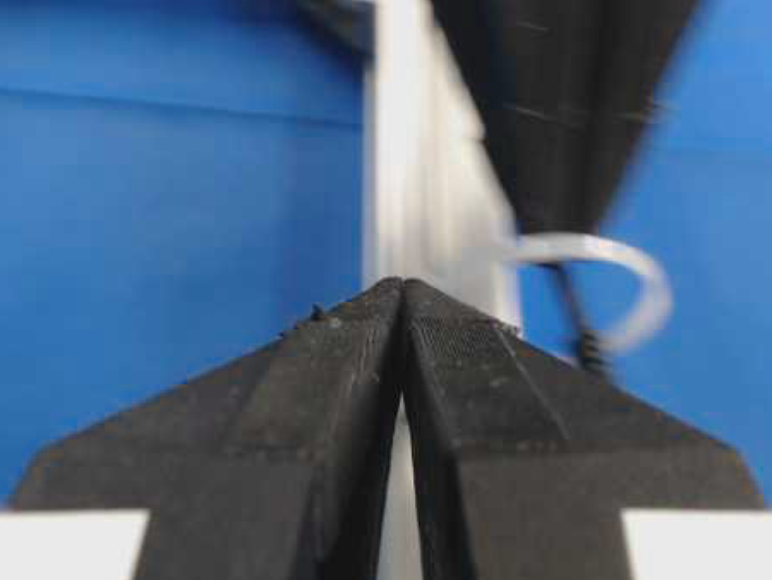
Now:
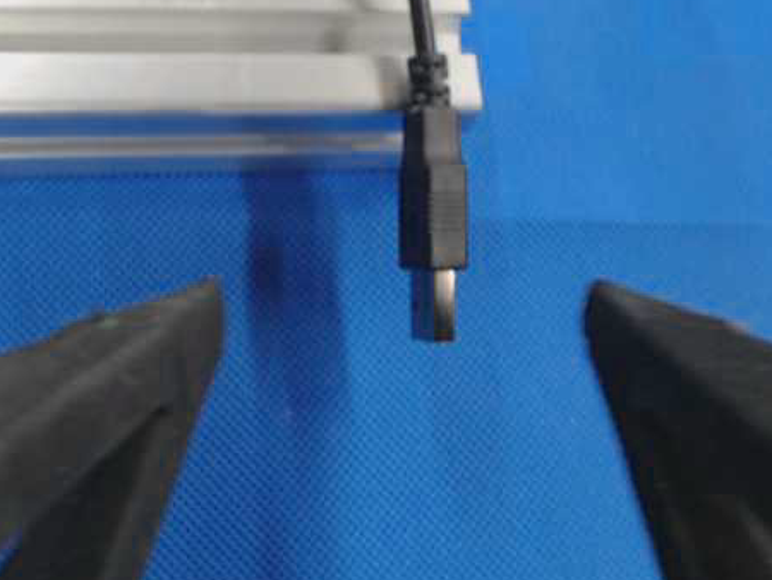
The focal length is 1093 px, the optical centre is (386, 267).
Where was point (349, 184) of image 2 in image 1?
out of view
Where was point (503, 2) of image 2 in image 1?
out of view
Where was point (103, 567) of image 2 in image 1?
on the gripper
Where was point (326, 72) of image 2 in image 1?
out of view
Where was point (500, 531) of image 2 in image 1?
out of view
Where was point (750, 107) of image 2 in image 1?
out of view
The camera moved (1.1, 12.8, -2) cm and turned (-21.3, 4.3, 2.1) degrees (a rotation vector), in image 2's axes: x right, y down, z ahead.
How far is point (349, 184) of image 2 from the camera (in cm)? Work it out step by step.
Match in image 1: out of view, so can't triangulate
Depth ≈ 21.3 cm
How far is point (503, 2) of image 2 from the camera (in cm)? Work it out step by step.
Match in image 1: out of view, so can't triangulate
Depth ≈ 23.3 cm
